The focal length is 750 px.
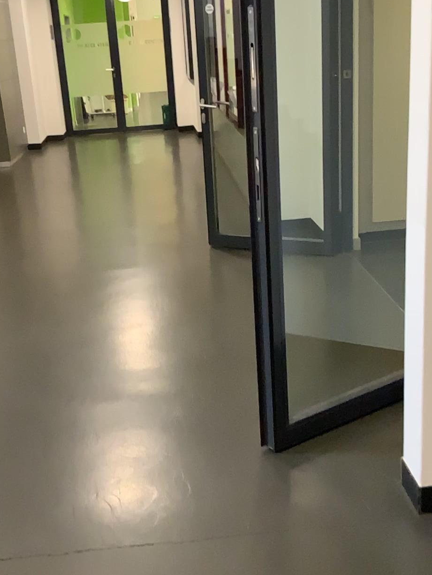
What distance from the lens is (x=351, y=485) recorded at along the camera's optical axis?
2.60m

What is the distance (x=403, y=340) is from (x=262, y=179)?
0.69 metres

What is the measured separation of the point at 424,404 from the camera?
2325mm

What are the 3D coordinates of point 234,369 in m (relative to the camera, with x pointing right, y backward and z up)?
(0.09, -3.60, -0.39)

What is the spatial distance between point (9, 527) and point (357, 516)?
114 centimetres

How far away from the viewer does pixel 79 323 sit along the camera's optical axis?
424cm

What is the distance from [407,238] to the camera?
224 cm

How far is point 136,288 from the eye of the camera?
188 inches

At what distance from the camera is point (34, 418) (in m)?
3.19

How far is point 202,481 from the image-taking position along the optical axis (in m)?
2.67

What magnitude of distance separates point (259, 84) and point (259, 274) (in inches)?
25.1

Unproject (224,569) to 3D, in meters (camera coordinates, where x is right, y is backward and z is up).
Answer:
(0.02, -2.23, -0.83)

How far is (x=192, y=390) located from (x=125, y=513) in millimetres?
927

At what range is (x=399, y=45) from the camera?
2924 mm

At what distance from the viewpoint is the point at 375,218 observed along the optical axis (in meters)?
3.22

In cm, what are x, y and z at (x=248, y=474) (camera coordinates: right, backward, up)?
(12, -270, -67)
